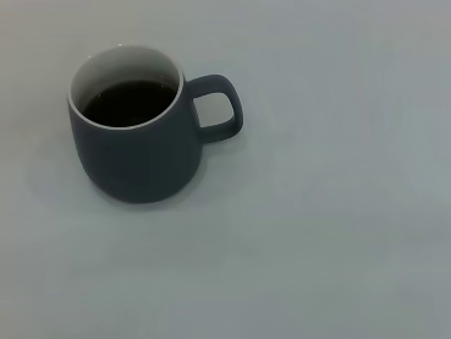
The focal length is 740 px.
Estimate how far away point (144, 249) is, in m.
0.532
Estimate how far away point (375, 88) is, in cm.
60.1
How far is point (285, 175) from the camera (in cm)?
56.1
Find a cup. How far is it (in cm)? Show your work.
Pixel: (142, 163)
Edges: (88, 59), (197, 168)
Apparent size = √((197 − 88)² + (168 − 59)²) = 154 px
Real size ≈ 10.9 cm
Depth = focal length × real size / apparent size = 740 × 10.9 / 154 = 52.4 cm
